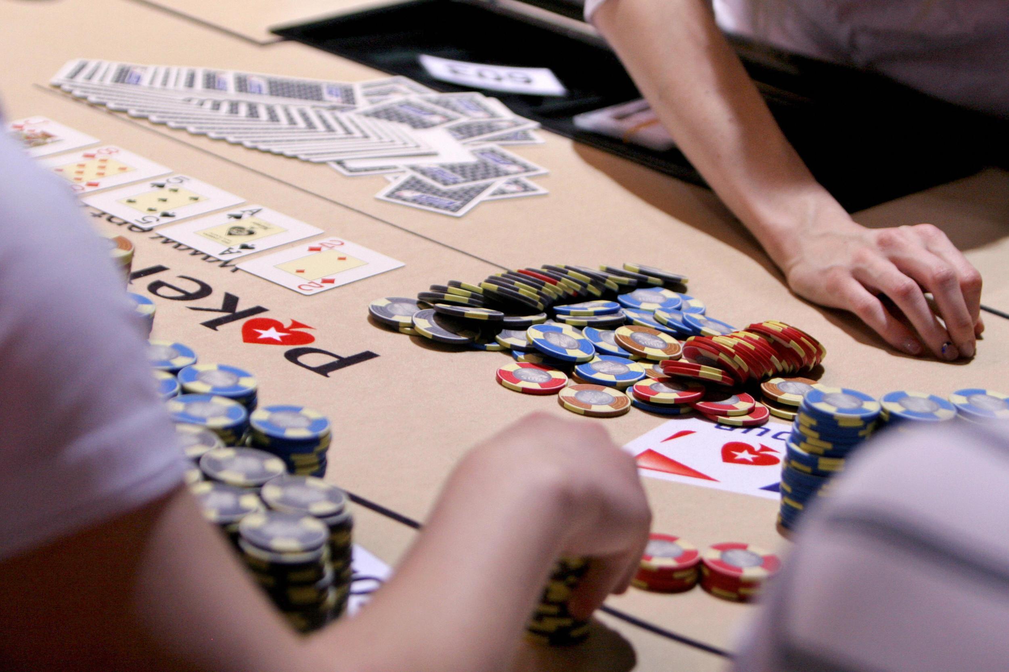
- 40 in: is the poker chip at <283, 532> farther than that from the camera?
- no
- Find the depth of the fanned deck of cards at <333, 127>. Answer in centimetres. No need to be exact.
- 132 cm
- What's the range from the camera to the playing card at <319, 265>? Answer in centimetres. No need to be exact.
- 106 cm
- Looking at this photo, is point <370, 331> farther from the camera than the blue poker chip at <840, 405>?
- yes
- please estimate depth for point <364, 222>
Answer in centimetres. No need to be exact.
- 115 cm
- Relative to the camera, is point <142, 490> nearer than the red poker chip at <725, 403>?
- yes
